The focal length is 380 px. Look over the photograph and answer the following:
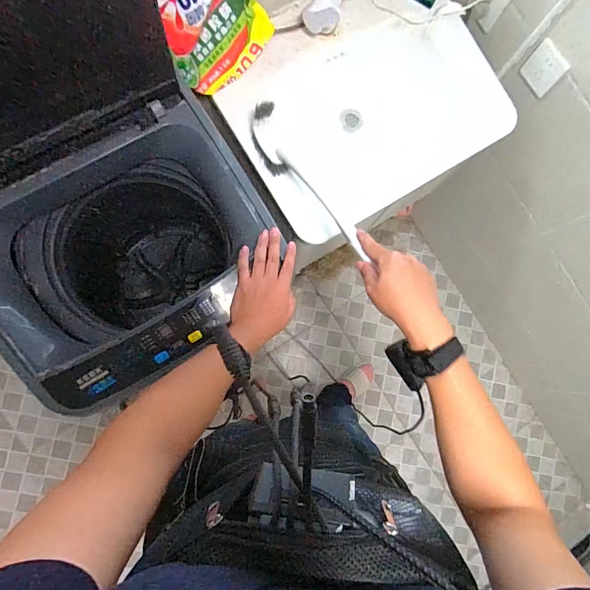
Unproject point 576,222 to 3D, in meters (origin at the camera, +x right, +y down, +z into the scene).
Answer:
(0.856, -0.216, 1.131)

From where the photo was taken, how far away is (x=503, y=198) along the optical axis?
1328mm

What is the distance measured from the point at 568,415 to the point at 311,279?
4.063 ft

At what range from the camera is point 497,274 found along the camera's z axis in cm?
151.5

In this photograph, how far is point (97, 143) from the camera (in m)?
0.69

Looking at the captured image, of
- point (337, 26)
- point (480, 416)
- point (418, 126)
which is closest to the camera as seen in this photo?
point (480, 416)

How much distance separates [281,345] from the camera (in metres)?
1.63

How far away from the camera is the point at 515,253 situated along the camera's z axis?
1410 millimetres

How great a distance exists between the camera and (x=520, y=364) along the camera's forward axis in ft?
5.29

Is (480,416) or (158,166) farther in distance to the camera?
(158,166)

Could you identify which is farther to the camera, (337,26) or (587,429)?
(587,429)

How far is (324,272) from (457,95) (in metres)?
0.85

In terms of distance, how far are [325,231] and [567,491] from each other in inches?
71.50

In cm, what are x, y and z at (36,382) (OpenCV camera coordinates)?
(-41.6, 14.5, 61.9)

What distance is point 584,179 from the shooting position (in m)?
1.04

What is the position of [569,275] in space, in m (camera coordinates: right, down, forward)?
(0.897, -0.058, 1.202)

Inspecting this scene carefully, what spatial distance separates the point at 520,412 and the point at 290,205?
1.55 m

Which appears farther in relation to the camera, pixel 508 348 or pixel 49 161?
pixel 508 348

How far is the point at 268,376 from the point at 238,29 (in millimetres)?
676

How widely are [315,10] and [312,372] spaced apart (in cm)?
121.4

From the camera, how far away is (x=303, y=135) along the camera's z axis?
37.40 inches

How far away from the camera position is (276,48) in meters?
0.84

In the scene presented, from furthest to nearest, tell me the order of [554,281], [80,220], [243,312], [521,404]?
[521,404] > [554,281] > [80,220] > [243,312]
